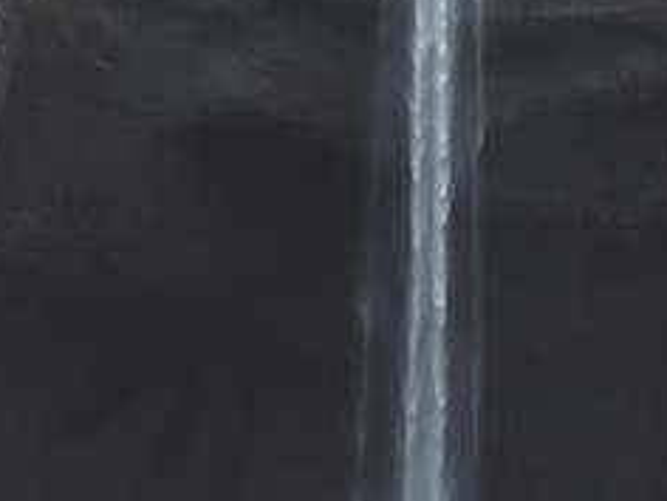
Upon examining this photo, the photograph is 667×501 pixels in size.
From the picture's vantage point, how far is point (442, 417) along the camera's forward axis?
129 ft

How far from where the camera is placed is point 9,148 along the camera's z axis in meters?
35.5

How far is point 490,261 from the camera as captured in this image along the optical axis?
134ft

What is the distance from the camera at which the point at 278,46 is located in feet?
126

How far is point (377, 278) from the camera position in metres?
40.9

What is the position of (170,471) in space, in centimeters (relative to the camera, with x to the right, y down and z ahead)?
(-431, 591, 4108)

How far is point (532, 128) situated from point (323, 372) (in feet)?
29.5

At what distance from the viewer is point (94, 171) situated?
121 feet

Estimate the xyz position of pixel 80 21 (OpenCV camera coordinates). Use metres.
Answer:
(-5.93, -5.42, 36.06)

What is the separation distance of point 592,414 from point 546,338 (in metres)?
2.49

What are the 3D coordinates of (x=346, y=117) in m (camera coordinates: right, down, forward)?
(0.34, -3.47, 39.14)

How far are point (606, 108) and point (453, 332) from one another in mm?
7328

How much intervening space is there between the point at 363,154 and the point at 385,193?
1.36 meters

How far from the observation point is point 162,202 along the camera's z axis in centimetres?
3810

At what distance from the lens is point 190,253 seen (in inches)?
1532

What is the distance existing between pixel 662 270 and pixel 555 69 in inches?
245

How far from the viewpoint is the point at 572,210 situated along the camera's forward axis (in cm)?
3979

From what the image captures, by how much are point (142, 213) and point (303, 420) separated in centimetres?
786
